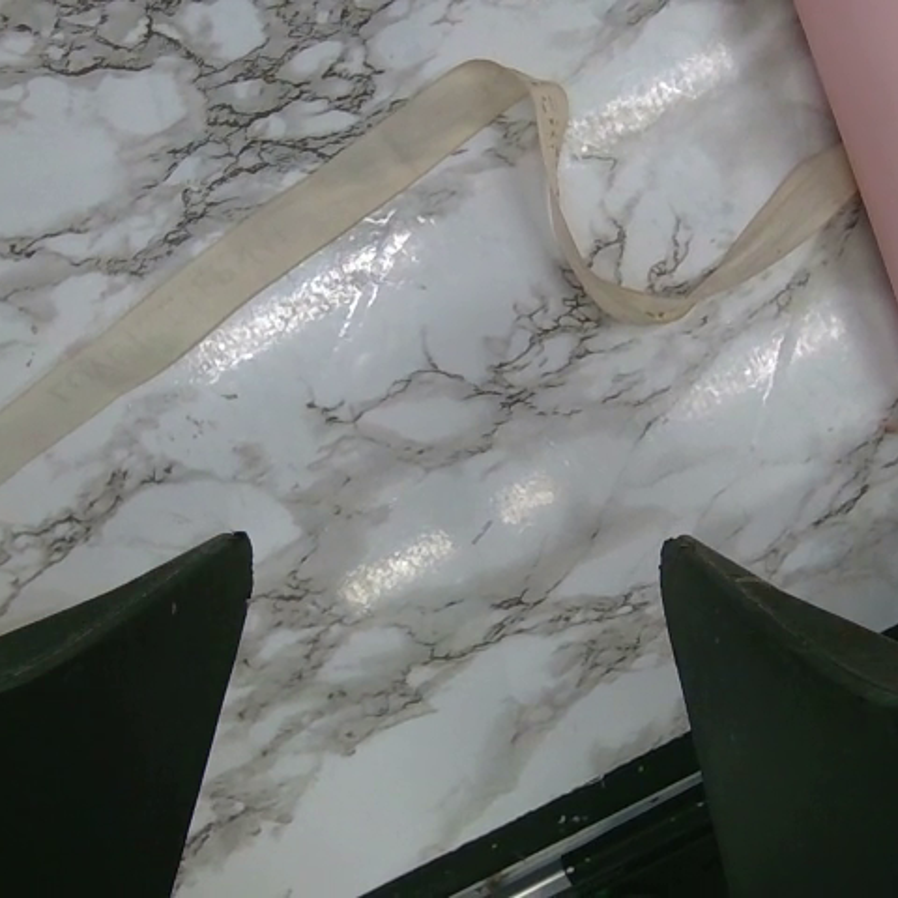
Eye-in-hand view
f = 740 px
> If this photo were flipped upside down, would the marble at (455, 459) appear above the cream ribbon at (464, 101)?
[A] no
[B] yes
[B]
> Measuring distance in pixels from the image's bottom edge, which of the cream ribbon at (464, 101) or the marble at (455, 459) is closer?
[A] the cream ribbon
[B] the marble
[B]
